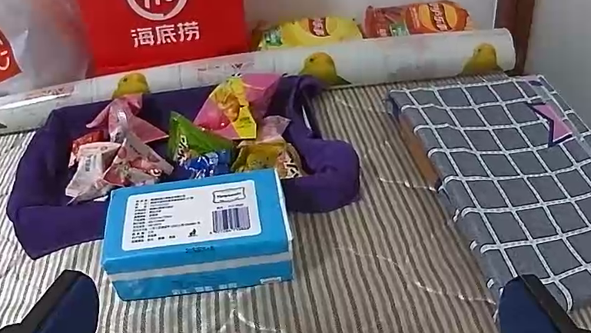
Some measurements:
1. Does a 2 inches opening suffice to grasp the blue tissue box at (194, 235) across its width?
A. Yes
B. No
B.
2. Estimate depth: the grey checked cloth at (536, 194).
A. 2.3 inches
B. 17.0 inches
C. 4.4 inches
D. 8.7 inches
B.
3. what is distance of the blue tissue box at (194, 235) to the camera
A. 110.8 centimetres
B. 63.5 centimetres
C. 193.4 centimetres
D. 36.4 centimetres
D.
